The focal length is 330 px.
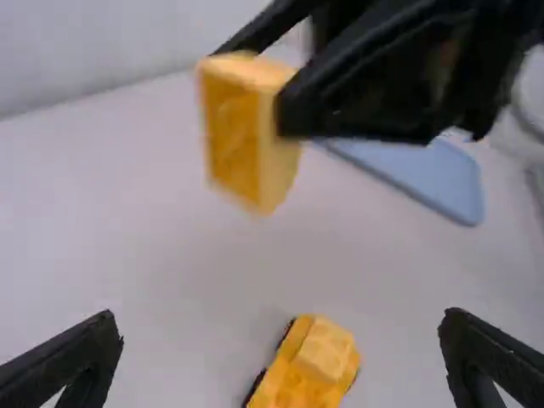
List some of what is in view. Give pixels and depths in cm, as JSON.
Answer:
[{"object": "raised block", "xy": [327, 348], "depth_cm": 23.1}]

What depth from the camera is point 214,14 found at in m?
0.596

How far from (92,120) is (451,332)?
433 millimetres

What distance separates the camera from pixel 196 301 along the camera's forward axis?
268 millimetres

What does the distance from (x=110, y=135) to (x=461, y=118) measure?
0.371m

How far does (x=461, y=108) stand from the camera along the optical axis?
0.134m

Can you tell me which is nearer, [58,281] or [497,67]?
[497,67]

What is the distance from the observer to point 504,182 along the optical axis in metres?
0.694

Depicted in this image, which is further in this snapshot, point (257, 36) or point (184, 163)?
point (184, 163)

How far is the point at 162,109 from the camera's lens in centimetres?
46.3

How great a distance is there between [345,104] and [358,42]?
0.71 inches

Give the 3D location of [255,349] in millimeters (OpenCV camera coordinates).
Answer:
(-18, 110, 255)

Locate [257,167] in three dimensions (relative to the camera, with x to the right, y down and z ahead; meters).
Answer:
(-0.006, -0.012, 0.099)

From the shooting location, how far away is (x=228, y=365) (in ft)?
0.787

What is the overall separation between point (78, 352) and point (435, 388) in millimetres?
299

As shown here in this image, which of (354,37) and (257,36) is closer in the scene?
(354,37)

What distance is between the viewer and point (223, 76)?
96mm

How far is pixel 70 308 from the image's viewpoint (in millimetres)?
232
